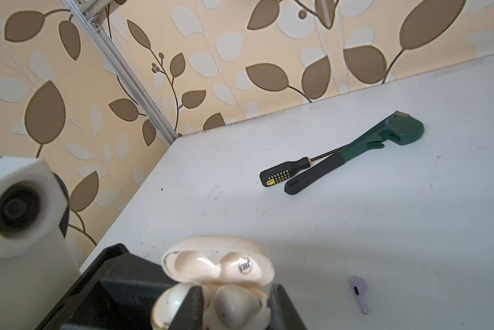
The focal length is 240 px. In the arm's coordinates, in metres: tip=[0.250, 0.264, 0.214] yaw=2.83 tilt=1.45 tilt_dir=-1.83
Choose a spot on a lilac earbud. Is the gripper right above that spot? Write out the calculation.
Lilac earbud: pixel (360, 293)
Going straight down, the gripper lands at: (240, 307)
Error right in the image ~ 0.050 m
Error up in the image ~ 0.087 m
Image right, in the arm's axes = (cos(yaw), sin(yaw)) = (cos(2.83), sin(2.83)) = (-0.952, 0.307)
Image up, in the arm's axes = (-sin(yaw), cos(yaw)) = (-0.307, -0.952)
Move = error right * image right + error up * image up = 0.050 * (-0.952, 0.307) + 0.087 * (-0.307, -0.952) = (-0.074, -0.067) m
Goal = tip + move = (0.250, 0.264) + (-0.074, -0.067) = (0.176, 0.197) m
Distance to move = sqrt((-0.074)**2 + (-0.067)**2) = 0.100 m
Lined up (within 0.02 m)? 0.100 >= 0.02, so no
